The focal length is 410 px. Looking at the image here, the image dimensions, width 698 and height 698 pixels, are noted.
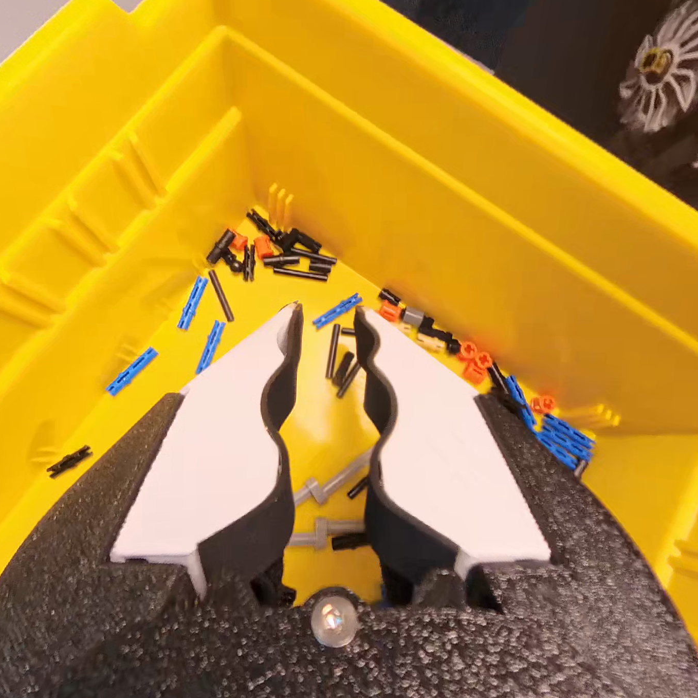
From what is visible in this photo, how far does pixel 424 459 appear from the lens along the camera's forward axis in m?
0.080

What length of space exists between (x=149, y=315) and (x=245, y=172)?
0.067 m

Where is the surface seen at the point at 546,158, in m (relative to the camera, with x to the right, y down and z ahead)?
(0.044, -0.043, 0.096)

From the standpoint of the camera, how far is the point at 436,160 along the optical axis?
0.114 meters

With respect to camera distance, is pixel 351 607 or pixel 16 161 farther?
pixel 16 161

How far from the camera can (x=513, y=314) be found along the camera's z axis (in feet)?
0.488

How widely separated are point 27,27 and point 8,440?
0.631 feet

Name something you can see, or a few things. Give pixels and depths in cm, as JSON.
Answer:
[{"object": "yellow bin", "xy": [455, 204], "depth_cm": 12.2}]

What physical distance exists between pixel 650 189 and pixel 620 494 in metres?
0.114

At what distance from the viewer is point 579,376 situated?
0.516ft

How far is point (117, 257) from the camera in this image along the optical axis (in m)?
0.125

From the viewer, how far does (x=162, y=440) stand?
0.081 meters

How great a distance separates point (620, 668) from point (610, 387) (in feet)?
0.389

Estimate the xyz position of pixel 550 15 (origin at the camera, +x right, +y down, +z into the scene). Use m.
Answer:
(0.064, -0.106, 0.137)

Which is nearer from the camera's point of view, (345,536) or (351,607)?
(351,607)

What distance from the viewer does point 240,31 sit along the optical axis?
0.113m

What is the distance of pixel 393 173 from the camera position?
125 mm

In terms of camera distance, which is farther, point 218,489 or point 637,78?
point 637,78
